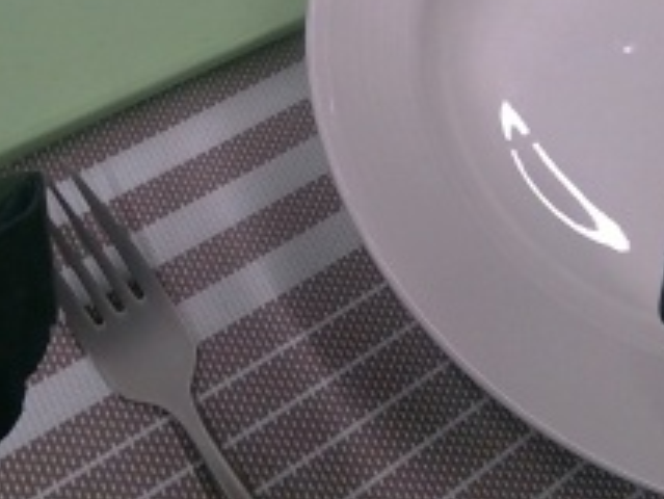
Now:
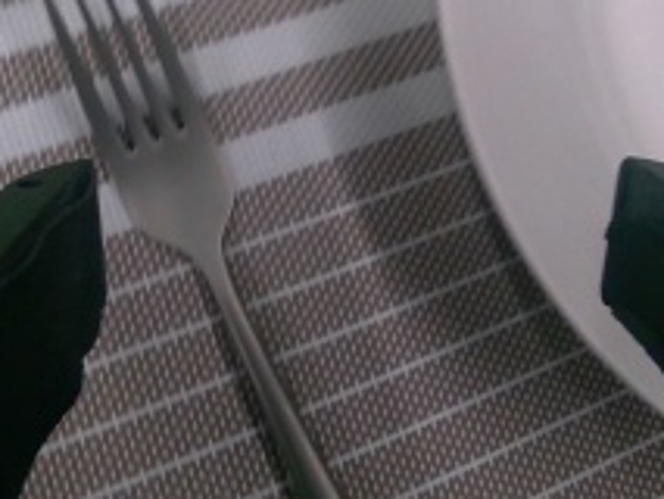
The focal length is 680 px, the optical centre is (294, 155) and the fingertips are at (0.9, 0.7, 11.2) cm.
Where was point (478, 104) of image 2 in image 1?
[374, 223]
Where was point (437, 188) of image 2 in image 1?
[374, 305]
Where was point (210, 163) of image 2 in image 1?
[171, 322]
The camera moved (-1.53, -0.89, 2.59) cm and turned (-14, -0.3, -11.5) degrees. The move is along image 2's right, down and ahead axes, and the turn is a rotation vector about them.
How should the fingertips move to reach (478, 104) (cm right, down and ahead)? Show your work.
Same point in image 1: (374, 223)
Lens distortion: small
With the camera's turn undone = (374, 223) rotated by (14, 0.3, 11.5) degrees = (379, 72)
Shift in x = 379 - 478 = -99 px
Pixels from centre = 379 - 294 = 85 px
Depth = (focal length * move right - pixels from centre * move ahead) / shift = (680 * (-1.53) - 85 * 2.59) / (-99) = (-1040.4 - 220.15) / (-99) = -1260.55 / (-99) = 12.7 cm
Right of the camera = (x - centre x) * depth / focal length = (478 - 294) * 12.7 / 680 = 3.4 cm
Down from the camera = (y - centre y) * depth / focal length = (104 - 155) * 12.7 / 680 = -1.0 cm
Offset = (right, down, depth) - fingertips = (3.4, -1.0, 12.7) - (0.9, 0.7, 11.2) = (2.5, -1.7, 1.5) cm
Between the fingers? no
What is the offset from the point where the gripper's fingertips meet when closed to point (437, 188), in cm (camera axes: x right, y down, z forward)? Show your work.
Same point in image 1: (374, 305)
Lens distortion: small
With the camera's turn undone = (374, 305) rotated by (14, 0.3, 11.5) degrees = (361, 150)
Shift in x = 361 - 437 = -76 px
Pixels from centre = 361 - 294 = 67 px
Depth = (focal length * move right - pixels from centre * move ahead) / shift = (680 * (-1.53) - 67 * 2.59) / (-76) = (-1040.4 - 173.53) / (-76) = -1213.93 / (-76) = 16.0 cm
Right of the camera = (x - centre x) * depth / focal length = (437 - 294) * 16.0 / 680 = 3.4 cm
Down from the camera = (y - centre y) * depth / focal length = (188 - 155) * 16.0 / 680 = 0.8 cm
Offset = (right, down, depth) - fingertips = (3.4, 0.8, 16.0) - (0.9, 0.7, 11.2) = (2.5, 0.1, 4.8) cm
Between the fingers? no
